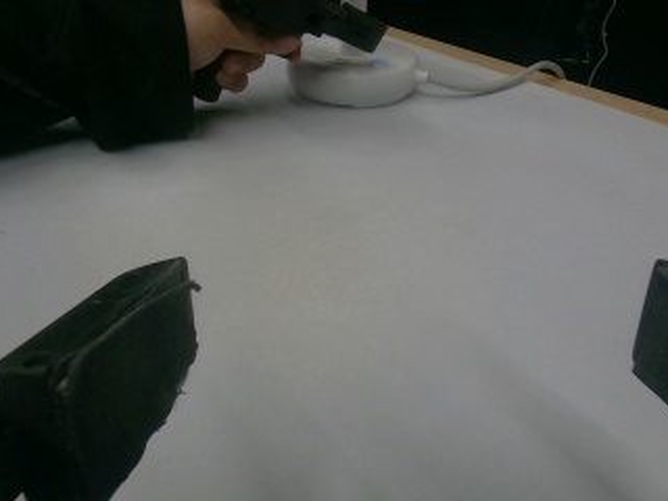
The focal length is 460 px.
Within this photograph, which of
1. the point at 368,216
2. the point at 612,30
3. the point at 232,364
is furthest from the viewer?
the point at 612,30

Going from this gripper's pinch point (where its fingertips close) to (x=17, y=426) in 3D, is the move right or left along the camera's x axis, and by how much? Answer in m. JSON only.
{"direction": "left", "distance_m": 0.056}

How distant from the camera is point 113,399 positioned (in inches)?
2.57

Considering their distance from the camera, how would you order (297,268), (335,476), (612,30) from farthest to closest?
(612,30) > (297,268) > (335,476)

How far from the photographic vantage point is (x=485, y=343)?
18.9 centimetres

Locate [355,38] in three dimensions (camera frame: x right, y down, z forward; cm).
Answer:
(1.7, -16.1, 34.4)

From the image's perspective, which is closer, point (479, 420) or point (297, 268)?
point (479, 420)

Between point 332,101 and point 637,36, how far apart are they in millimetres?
1768

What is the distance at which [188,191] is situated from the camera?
285 mm

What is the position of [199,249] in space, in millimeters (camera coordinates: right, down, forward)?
(-69, -1, 241)

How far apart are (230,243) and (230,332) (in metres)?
0.063

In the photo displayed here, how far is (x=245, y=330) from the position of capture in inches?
7.80

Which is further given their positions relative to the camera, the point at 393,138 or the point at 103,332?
the point at 393,138

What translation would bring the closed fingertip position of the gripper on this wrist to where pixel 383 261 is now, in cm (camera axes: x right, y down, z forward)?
(0.8, -0.1, 11.9)

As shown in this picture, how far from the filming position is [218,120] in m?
0.365

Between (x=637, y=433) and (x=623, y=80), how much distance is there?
1975mm

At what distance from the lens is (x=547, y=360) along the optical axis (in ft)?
0.594

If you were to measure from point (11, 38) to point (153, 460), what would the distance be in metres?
0.251

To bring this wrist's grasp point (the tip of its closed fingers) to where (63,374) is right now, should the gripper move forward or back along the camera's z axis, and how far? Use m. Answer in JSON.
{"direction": "back", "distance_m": 0.054}

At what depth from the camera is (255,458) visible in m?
0.154

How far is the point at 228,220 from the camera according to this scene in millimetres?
260

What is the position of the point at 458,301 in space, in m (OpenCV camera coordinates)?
(0.058, 0.024, 0.208)

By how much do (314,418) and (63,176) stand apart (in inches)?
9.36

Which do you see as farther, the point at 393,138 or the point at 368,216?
the point at 393,138

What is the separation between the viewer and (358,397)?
0.560ft

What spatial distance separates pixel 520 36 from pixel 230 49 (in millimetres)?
1647

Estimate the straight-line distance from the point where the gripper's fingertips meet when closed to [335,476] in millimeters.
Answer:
79
